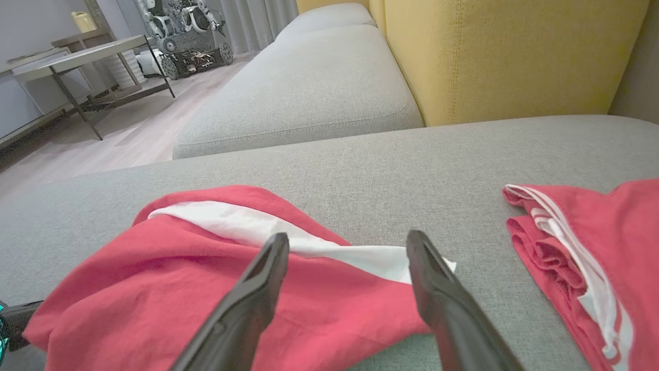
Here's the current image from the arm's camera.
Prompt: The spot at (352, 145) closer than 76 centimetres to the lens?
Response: yes

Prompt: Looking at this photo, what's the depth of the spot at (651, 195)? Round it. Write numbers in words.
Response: twenty centimetres

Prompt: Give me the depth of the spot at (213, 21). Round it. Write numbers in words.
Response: three hundred seventeen centimetres

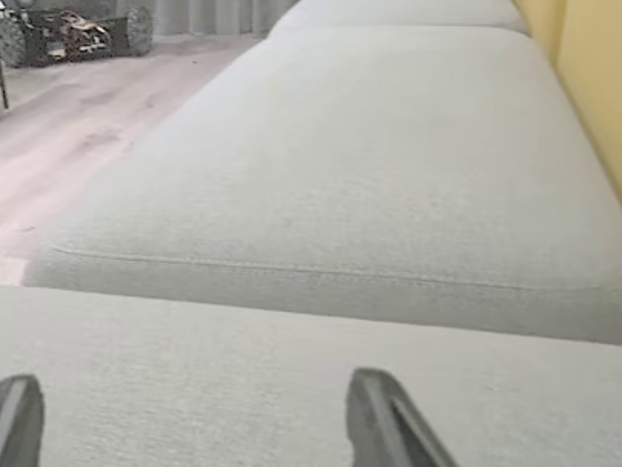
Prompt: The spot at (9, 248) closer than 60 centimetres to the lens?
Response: no

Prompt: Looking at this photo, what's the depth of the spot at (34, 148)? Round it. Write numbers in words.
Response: two hundred sixteen centimetres

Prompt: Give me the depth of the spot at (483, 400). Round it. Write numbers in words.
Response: thirty-nine centimetres

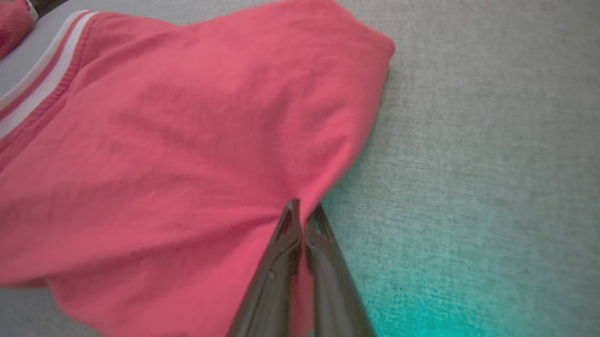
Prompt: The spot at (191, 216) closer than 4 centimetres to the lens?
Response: no

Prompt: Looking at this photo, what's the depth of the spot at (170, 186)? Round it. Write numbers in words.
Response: nine centimetres

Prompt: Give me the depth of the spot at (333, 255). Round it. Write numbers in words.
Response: seven centimetres

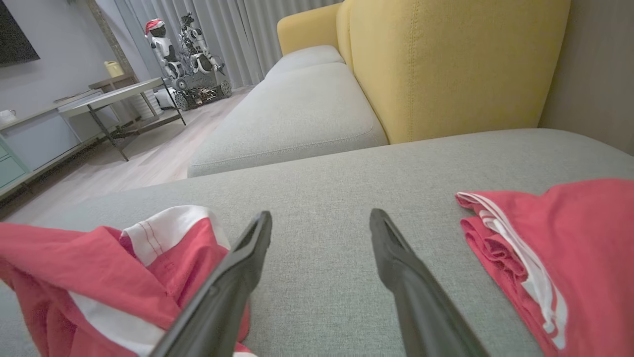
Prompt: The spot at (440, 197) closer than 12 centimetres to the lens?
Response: no

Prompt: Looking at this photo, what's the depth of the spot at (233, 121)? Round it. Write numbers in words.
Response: eighty-two centimetres

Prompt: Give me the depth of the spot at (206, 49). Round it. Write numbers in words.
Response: three hundred centimetres

